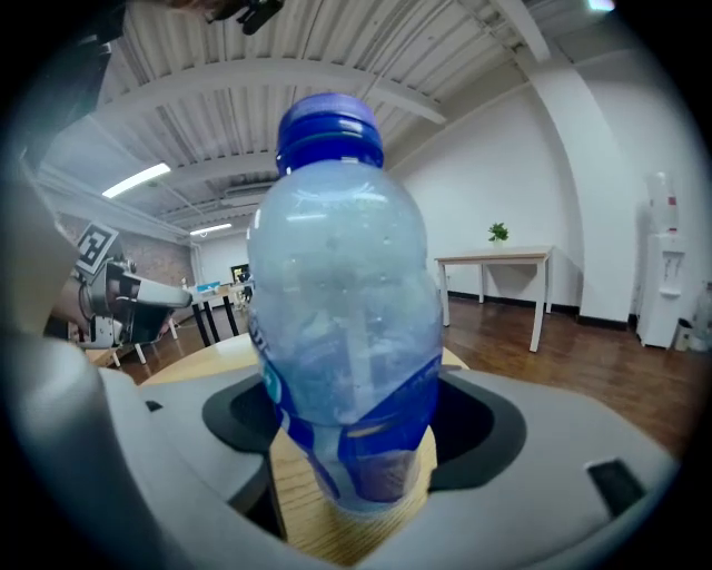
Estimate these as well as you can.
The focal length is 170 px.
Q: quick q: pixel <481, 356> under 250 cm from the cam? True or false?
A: true
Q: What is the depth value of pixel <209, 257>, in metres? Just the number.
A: 4.264
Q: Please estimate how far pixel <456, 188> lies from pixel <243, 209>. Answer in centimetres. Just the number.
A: 509.2
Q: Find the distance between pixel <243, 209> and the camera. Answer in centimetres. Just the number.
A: 400.4
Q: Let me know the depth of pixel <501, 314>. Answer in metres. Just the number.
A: 1.589
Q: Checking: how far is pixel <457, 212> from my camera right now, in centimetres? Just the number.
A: 213.6
